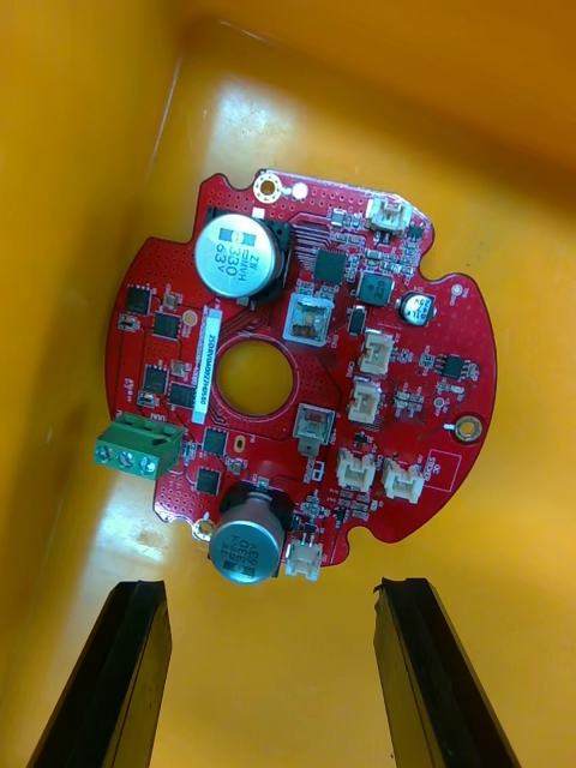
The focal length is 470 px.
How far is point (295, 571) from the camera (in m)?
0.114
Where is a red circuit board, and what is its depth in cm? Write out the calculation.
Position in the image: (417, 412)
Edges: (112, 311), (489, 416)
Size in the image = sqrt((489 - 112)**2 + (416 - 311)**2) = 391 px
Real size ~ 9.1 cm
Distance from the camera = focal length * real size / size in the image = 470 * 9.1 / 391 = 10.9 cm
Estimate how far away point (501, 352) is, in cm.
11.7
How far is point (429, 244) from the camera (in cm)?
10.0
